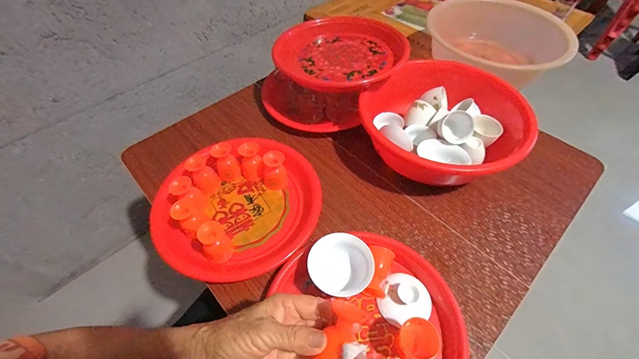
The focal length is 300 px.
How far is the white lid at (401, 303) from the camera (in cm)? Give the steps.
Edges: (376, 301), (432, 301)
Physical span ~ 7.2 cm
Span in the image = 432 - 376 = 56 px
Distance = focal length * physical span / span in the image = 300 * 7.2 / 56 = 38.6 cm
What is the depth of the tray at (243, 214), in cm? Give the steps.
Edges: (150, 210), (321, 210)
Physical span ~ 26.8 cm
Span in the image = 321 - 150 = 171 px
Distance = focal length * physical span / span in the image = 300 * 26.8 / 171 = 47.0 cm
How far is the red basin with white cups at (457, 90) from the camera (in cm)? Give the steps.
Edges: (360, 122), (537, 122)
Physical span ~ 32.0 cm
Span in the image = 537 - 360 = 177 px
Distance = focal length * physical span / span in the image = 300 * 32.0 / 177 = 54.2 cm
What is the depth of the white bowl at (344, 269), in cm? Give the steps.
Edges: (306, 265), (374, 265)
Physical span ~ 9.1 cm
Span in the image = 374 - 306 = 68 px
Distance = focal length * physical span / span in the image = 300 * 9.1 / 68 = 40.1 cm
